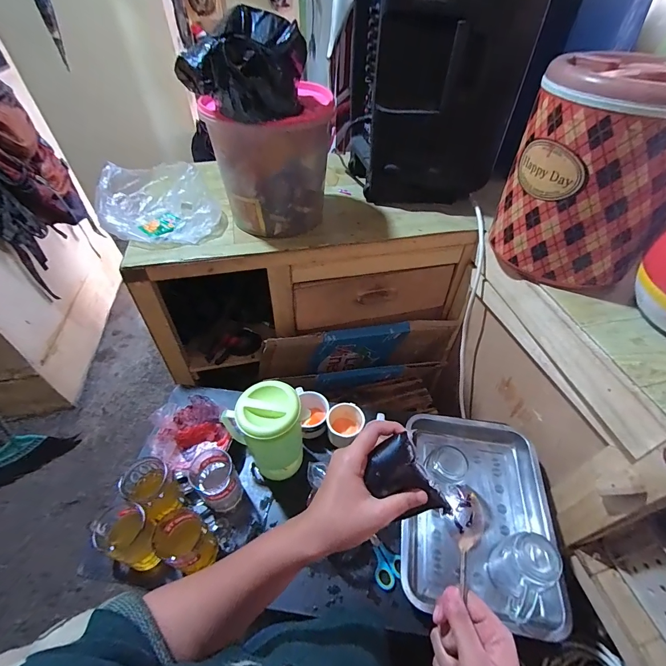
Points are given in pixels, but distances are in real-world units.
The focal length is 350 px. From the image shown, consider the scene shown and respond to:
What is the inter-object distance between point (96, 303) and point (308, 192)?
183.5 centimetres

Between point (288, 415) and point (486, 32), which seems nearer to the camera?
point (288, 415)

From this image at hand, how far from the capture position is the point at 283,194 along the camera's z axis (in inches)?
29.66

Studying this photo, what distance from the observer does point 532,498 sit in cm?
67.7

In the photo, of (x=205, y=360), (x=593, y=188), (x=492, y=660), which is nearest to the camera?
(x=492, y=660)

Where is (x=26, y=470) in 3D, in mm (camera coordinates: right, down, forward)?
(-1337, 601, 1528)

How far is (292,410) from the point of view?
1.916ft

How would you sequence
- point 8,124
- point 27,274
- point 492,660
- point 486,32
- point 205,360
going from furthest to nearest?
point 27,274 > point 8,124 > point 205,360 > point 486,32 > point 492,660

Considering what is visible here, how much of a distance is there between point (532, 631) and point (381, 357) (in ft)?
2.113

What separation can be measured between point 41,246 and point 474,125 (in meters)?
1.807

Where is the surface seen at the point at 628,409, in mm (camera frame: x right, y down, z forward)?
(437, 113, 519)

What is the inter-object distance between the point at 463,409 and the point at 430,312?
283 millimetres

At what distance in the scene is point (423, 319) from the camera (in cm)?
99.3

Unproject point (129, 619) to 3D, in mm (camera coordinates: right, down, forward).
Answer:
(-183, 257, 314)

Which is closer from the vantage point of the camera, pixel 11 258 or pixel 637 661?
pixel 637 661

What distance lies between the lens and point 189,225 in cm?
76.3

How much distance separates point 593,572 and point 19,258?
7.273 ft

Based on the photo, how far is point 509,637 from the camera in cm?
29.5

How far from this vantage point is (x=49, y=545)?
1.425 metres

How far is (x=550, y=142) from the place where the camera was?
562 mm

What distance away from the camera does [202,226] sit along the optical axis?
77.0cm

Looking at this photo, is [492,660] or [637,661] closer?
[492,660]

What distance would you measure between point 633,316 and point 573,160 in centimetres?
29.5
